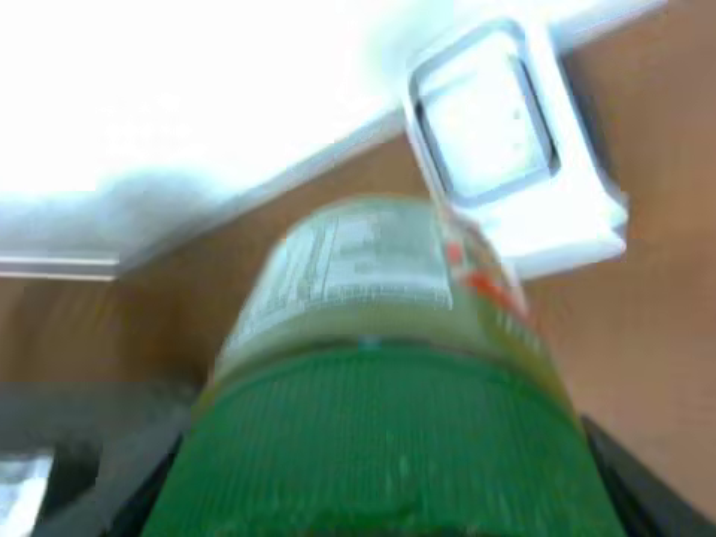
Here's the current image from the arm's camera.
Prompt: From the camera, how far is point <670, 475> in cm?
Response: 25.3 cm from the camera.

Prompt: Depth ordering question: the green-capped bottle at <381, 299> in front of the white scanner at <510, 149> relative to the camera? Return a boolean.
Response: True

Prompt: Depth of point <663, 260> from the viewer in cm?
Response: The depth is 26.1 cm.

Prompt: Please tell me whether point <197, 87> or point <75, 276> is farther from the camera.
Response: I'd go with point <75, 276>.

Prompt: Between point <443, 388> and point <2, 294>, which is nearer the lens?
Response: It's point <443, 388>.

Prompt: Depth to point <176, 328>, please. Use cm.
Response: Close to 68.1 cm.

